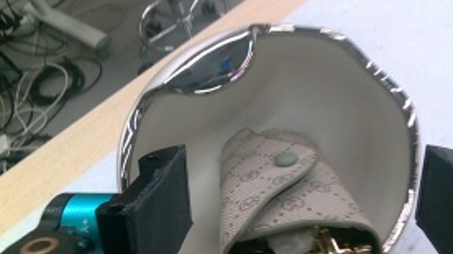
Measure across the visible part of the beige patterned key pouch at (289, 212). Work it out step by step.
Physical size ~ 5.4 cm
Opposite edges: (222, 212), (361, 212)
Size in pixels = 361 - 222 = 139 px
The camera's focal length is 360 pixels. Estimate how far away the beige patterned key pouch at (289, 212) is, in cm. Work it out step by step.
Distance from the camera = focal length * physical size / size in pixels = 360 * 5.4 / 139 = 14.0 cm
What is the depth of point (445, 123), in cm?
25.3
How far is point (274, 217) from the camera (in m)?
0.133
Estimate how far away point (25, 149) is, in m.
1.153
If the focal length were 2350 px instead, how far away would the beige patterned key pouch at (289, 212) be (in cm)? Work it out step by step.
Distance from the camera = focal length * physical size / size in pixels = 2350 * 5.4 / 139 = 91.3 cm
